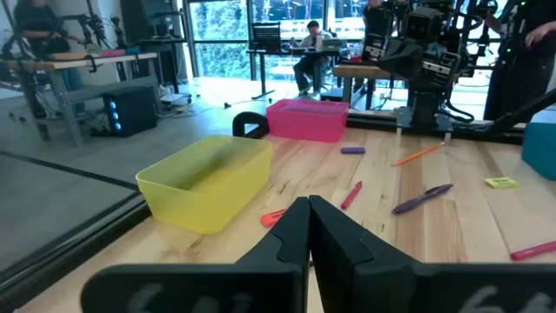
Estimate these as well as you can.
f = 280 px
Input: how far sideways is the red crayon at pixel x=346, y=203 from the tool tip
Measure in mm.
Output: 85 mm right
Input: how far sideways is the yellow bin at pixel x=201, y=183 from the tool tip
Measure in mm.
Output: 145 mm left
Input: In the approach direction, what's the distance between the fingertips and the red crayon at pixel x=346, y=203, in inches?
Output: Roughly 10.7 in
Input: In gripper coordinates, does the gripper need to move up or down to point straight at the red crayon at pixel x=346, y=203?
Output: Down
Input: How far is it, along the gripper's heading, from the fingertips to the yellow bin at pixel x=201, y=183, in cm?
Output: Roughly 33.5 cm
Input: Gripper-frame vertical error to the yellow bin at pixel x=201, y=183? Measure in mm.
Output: 146 mm down
